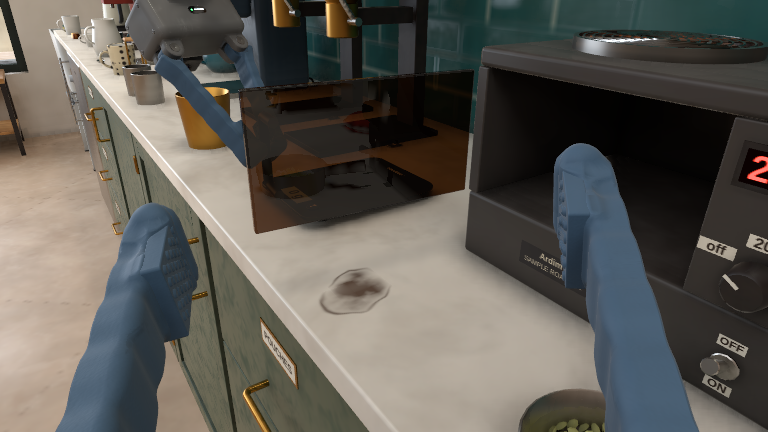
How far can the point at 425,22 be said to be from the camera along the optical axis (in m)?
1.01

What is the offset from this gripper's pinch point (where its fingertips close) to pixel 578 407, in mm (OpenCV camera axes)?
(147, 140, 193)

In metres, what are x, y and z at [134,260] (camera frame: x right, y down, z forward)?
(-0.071, 0.013, 0.146)

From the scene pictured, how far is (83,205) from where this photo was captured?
2914 mm

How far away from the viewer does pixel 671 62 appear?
430 millimetres

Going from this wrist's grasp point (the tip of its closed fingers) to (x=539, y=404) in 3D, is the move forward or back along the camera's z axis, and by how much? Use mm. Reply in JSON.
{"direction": "forward", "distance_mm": 181}

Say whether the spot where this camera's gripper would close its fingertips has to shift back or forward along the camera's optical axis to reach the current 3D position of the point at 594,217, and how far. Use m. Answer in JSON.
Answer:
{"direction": "back", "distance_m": 0.044}

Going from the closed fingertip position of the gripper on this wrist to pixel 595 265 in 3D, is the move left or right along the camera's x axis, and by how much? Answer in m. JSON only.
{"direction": "right", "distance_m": 0.055}

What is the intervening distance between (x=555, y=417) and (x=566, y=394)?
0.02m

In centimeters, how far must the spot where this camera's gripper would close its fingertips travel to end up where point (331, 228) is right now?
50.4

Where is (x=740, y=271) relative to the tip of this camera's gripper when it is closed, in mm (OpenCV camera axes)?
(249, 39, 171)

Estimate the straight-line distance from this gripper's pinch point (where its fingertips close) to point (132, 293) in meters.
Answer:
0.08

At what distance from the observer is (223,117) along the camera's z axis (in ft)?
1.53

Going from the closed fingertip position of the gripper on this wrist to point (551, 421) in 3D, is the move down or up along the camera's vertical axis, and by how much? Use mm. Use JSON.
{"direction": "down", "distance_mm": 150}

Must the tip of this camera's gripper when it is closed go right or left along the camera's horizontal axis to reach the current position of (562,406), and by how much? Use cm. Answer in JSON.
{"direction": "right", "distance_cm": 13.5}

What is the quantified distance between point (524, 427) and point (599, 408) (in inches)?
2.62

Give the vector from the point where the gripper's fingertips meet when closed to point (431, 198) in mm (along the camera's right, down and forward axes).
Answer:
(77, -26, 594)

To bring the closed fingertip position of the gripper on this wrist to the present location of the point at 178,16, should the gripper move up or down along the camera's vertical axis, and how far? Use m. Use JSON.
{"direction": "up", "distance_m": 0.181}

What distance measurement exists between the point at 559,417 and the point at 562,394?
1.9cm

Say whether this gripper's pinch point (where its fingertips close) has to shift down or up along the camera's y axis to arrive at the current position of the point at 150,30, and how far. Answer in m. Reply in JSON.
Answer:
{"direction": "up", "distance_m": 0.164}
